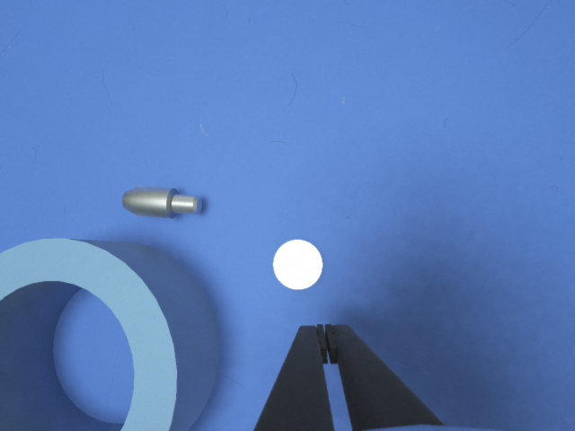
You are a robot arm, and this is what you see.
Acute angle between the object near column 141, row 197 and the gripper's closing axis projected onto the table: 6°
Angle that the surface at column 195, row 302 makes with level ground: 90°
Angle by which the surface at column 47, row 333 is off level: 90°
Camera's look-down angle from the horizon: 79°
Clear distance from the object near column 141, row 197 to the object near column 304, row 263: 44 mm
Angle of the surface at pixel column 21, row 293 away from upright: 1°
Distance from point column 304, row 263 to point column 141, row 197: 87 mm
